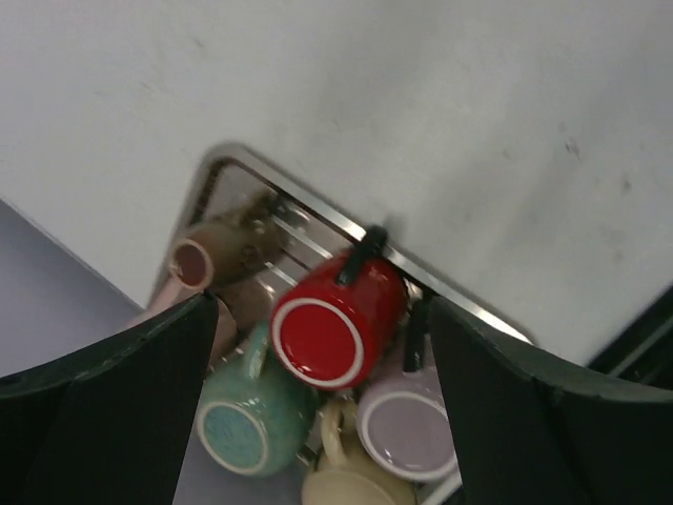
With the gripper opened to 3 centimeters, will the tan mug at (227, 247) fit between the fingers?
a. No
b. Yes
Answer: a
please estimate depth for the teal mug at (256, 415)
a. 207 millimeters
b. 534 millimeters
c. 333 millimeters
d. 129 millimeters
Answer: c
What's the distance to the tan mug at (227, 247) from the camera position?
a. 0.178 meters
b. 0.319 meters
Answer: b
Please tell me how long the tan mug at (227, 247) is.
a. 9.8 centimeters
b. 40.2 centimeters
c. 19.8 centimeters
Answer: a
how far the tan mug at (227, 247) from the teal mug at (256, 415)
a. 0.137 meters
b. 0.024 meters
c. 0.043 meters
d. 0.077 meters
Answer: a
